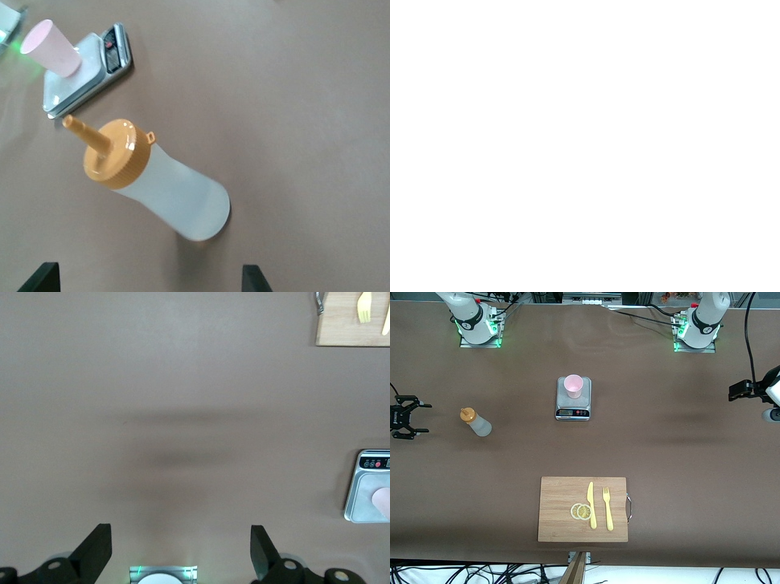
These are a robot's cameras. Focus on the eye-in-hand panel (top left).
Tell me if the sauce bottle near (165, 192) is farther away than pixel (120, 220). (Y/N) N
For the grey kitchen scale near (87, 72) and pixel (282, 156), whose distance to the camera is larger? the grey kitchen scale near (87, 72)
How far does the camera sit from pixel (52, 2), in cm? around 95.2 centimeters
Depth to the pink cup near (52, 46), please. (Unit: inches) around 21.1 inches
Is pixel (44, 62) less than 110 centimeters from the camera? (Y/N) Y
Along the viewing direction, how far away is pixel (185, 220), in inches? around 11.4 inches
